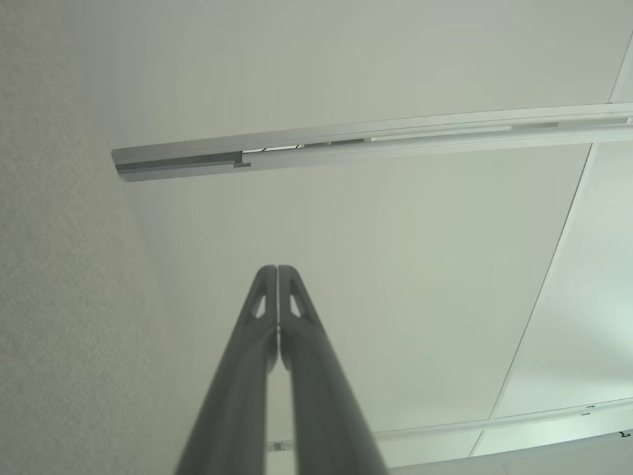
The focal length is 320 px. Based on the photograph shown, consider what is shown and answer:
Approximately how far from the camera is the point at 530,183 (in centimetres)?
71.4

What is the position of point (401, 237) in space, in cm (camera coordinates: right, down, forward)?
(18.4, 0.0, 73.9)

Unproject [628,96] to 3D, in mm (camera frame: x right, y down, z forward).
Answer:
(584, -265, 636)

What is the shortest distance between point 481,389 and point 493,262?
19.93 inches

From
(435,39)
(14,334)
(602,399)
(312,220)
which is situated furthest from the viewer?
(602,399)

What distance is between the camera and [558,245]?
80.6 centimetres

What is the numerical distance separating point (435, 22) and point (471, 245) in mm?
462

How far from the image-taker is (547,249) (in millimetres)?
810

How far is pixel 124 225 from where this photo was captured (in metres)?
0.323

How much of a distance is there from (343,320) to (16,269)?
756 millimetres

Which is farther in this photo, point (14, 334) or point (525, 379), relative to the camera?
point (525, 379)

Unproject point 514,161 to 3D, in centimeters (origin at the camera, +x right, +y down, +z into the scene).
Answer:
(39.3, -15.1, 68.5)

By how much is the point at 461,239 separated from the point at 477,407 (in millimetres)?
696

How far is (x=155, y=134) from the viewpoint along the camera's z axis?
574 mm

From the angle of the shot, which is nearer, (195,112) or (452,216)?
(195,112)

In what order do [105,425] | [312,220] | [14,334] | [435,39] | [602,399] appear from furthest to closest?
1. [602,399]
2. [312,220]
3. [435,39]
4. [105,425]
5. [14,334]

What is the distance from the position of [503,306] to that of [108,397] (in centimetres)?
91.2

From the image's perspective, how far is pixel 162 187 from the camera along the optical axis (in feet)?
2.072

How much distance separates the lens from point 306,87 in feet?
1.853

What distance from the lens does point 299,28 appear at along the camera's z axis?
51.3 cm

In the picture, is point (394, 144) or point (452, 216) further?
point (452, 216)

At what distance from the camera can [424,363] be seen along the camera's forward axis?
97.4 centimetres

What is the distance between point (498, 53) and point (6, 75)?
2.208 feet
